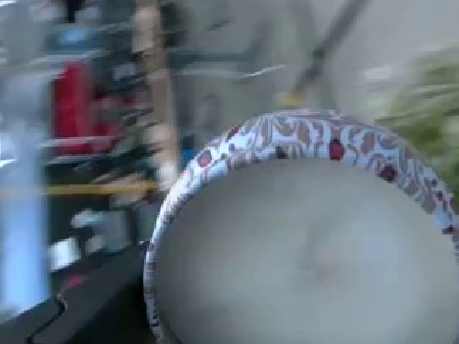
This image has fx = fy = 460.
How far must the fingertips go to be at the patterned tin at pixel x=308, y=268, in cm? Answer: 1.6
